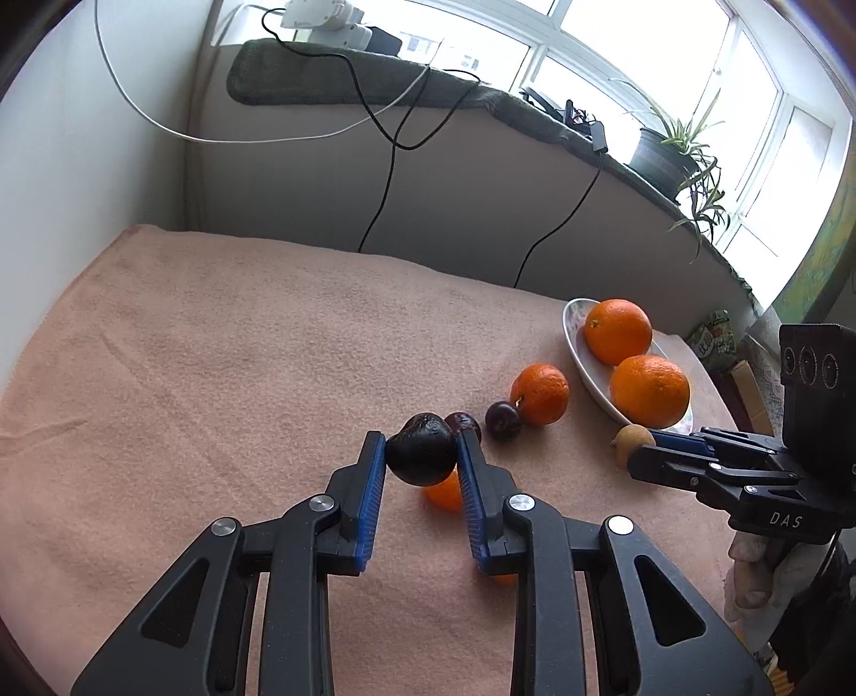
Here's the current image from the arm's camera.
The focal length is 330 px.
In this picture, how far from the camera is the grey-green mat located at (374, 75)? 26.4 cm
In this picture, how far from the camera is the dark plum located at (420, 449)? 11.3 cm
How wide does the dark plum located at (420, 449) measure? 2.7 cm
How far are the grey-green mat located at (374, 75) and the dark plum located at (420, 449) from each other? 38.0 cm
